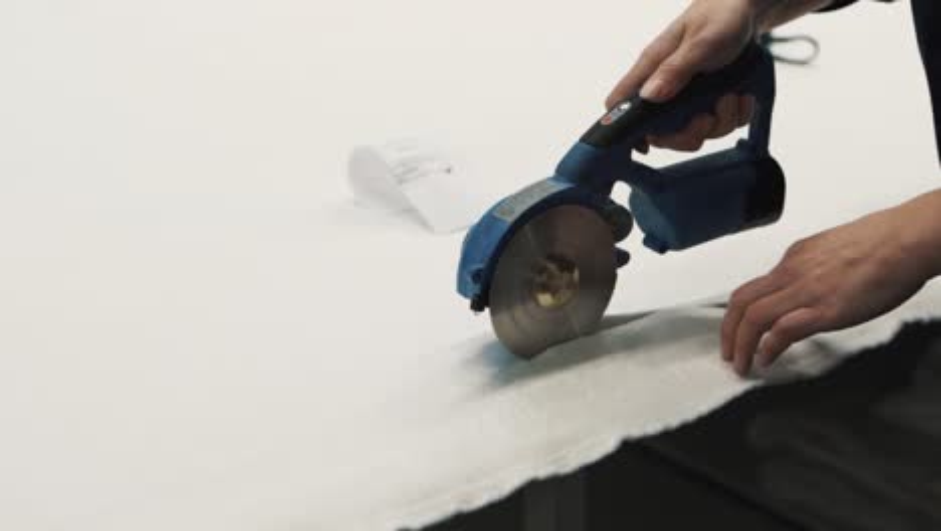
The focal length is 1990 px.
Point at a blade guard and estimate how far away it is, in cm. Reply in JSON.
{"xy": [507, 228], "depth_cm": 135.2}
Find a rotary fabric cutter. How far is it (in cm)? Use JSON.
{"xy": [586, 226], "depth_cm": 140.3}
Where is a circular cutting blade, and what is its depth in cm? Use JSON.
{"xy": [553, 280], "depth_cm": 140.6}
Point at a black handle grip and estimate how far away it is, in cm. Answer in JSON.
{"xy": [692, 103], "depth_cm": 144.7}
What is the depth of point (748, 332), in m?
1.40
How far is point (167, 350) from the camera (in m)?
1.47
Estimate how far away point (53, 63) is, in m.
2.12
